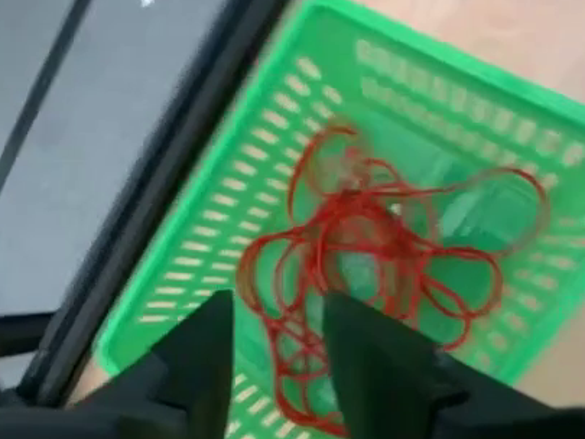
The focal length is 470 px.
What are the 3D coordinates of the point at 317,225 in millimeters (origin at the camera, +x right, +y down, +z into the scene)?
(9, 3, 192)

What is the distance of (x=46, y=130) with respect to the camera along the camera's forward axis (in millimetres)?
1359

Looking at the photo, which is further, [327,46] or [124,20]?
[124,20]

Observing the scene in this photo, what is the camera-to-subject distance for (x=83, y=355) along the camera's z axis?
0.220 metres

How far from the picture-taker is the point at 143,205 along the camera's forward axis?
20.6cm

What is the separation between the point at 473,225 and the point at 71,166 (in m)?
1.351

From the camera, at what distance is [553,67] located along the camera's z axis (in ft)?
0.580

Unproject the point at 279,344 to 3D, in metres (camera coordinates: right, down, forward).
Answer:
(-0.006, 0.052, 0.195)

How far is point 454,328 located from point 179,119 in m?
0.139

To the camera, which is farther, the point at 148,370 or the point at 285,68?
the point at 285,68

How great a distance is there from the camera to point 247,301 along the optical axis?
0.645 feet

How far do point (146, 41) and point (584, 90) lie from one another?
1.280 meters

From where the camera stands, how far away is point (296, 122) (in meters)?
0.174

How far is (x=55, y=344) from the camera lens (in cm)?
21.7

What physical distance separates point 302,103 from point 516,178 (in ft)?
0.260

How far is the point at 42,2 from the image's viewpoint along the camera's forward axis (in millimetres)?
1416

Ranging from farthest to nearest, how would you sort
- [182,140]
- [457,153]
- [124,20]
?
[124,20] → [182,140] → [457,153]

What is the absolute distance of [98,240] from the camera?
0.699 feet

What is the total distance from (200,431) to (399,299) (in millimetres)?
130

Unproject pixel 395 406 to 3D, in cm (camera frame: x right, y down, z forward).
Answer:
(1.5, 2.8, 7.1)

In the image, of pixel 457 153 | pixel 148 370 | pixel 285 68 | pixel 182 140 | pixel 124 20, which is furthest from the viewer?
pixel 124 20

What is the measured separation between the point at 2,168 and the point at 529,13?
63.05 inches
